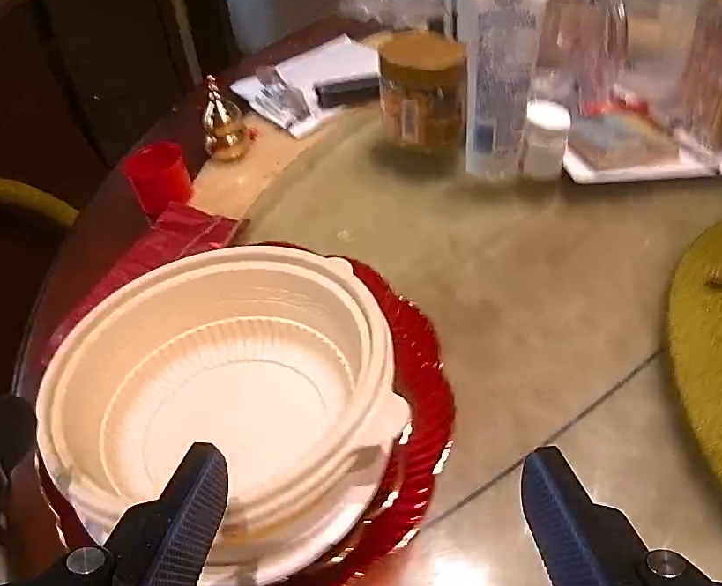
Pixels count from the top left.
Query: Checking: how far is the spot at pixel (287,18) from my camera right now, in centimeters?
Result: 168.9
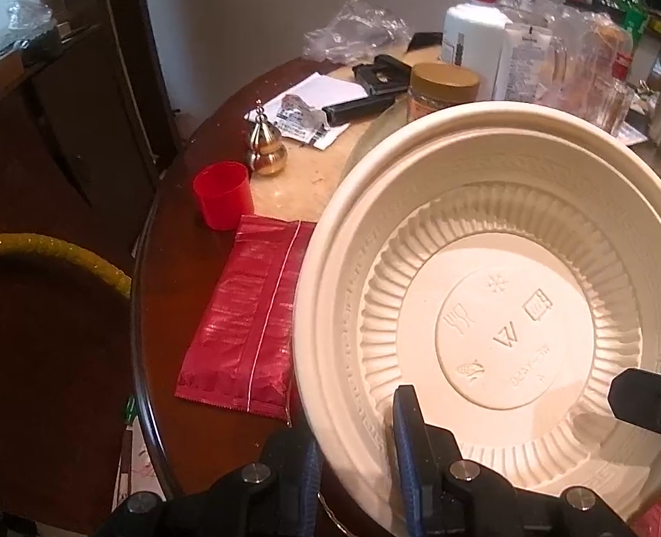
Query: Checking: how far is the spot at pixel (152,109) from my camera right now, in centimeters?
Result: 138.7
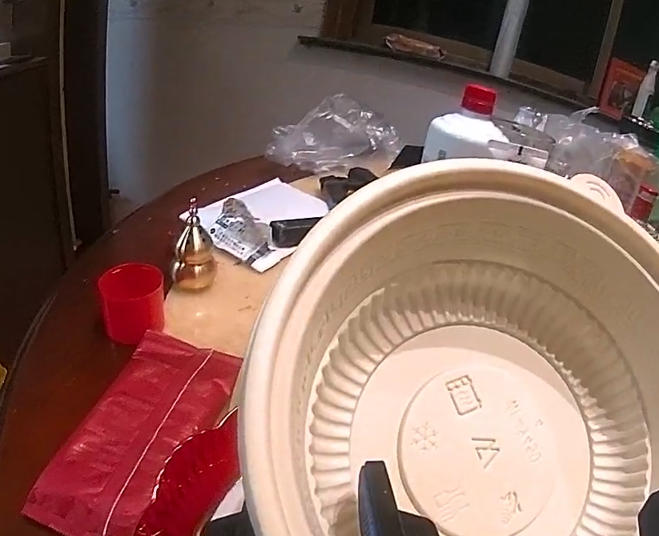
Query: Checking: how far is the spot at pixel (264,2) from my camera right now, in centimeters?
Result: 142.0
